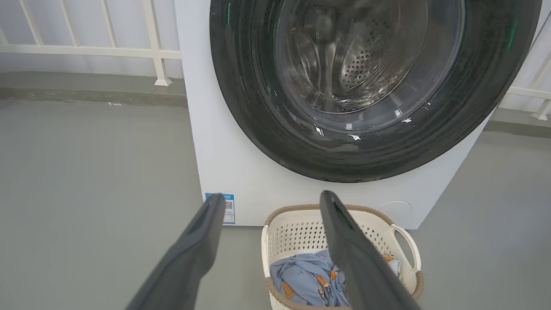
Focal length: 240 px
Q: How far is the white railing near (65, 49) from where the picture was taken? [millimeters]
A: 1113 mm
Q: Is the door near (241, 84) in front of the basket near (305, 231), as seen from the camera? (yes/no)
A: yes
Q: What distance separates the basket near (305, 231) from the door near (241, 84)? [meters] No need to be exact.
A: 0.36 m
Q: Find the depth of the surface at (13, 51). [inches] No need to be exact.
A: 43 in
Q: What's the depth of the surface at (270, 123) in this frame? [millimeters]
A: 415 mm
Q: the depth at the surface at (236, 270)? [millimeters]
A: 532 mm
